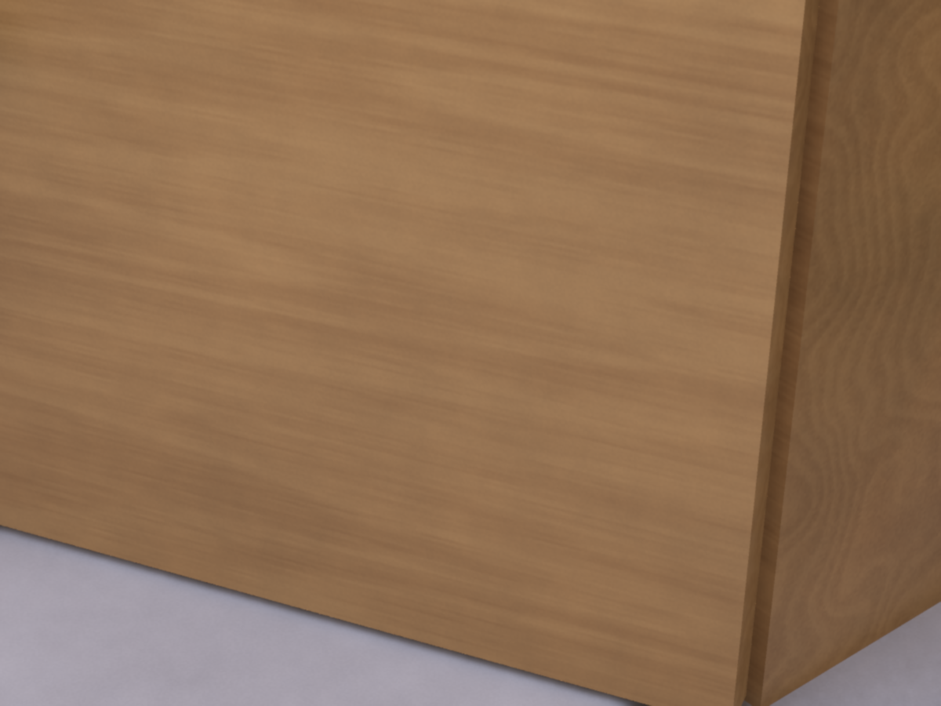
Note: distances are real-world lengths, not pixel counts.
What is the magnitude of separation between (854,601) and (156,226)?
21.4 cm

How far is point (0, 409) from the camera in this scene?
0.604 metres

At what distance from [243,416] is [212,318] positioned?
0.030 meters

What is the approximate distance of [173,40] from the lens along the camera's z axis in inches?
20.39

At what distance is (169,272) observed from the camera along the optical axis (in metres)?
0.555

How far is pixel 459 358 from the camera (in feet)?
1.742

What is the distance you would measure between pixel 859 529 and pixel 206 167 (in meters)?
0.196

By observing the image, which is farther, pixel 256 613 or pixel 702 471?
pixel 256 613

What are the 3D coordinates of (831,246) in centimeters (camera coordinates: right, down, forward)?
(8.5, -2.5, 49.7)

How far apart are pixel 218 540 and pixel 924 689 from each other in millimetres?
200

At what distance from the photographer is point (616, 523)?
53.7 cm

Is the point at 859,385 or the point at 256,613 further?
the point at 256,613

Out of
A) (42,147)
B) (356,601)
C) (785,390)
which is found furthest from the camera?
(356,601)

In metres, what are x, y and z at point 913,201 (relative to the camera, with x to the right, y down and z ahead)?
(0.108, -0.037, 0.512)

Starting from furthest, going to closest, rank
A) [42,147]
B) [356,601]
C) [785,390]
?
[356,601], [42,147], [785,390]

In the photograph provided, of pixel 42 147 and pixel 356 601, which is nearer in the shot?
pixel 42 147

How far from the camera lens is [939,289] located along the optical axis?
0.536 meters

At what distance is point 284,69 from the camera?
509 mm

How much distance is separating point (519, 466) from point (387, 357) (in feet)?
0.144

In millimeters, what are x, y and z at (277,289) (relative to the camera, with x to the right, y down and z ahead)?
(-50, -17, 543)

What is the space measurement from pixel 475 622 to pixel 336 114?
0.149 meters

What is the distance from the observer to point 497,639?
22.54 inches

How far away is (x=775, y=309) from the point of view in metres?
0.491
